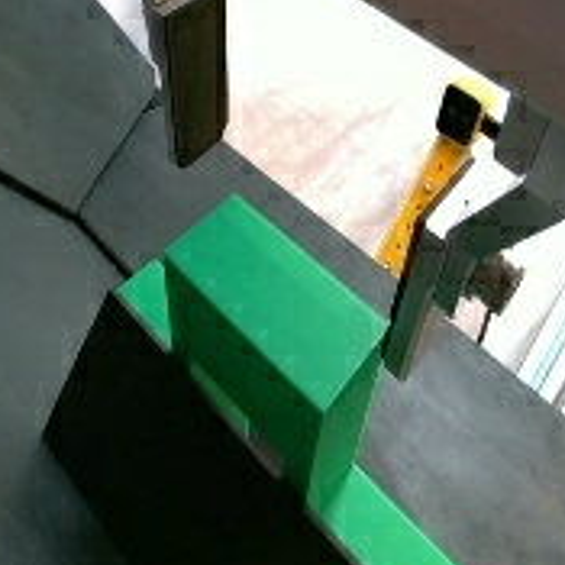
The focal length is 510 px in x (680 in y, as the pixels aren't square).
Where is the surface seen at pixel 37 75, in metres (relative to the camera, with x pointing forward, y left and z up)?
(0.469, 0.228, 0.144)

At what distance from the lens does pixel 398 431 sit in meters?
0.40

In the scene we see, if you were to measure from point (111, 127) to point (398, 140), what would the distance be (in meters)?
0.34

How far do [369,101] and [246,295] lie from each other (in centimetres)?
54.5

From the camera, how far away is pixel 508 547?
359mm

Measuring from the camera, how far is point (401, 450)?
1.293 ft

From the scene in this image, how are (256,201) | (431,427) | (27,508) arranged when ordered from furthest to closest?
(256,201), (431,427), (27,508)

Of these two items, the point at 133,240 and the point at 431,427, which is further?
the point at 133,240

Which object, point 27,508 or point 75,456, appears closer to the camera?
point 27,508

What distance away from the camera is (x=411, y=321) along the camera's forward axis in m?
0.12

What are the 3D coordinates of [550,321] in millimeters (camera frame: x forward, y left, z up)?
(506, -263, -29)

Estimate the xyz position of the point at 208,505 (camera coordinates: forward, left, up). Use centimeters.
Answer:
(15.0, 2.3, -5.1)

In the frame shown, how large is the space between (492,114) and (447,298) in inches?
21.53

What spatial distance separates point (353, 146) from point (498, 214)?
0.56 meters

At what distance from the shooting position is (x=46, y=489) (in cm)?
15.8

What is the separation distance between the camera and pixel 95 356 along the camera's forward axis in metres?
0.18

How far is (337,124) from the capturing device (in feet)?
2.13

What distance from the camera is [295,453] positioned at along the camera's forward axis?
5.47 inches

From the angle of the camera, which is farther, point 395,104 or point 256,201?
point 395,104

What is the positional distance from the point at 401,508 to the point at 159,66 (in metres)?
0.31

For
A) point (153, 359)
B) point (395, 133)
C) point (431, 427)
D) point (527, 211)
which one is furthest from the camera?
point (395, 133)

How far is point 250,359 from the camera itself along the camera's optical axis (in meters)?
0.14

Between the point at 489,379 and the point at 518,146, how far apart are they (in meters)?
0.39
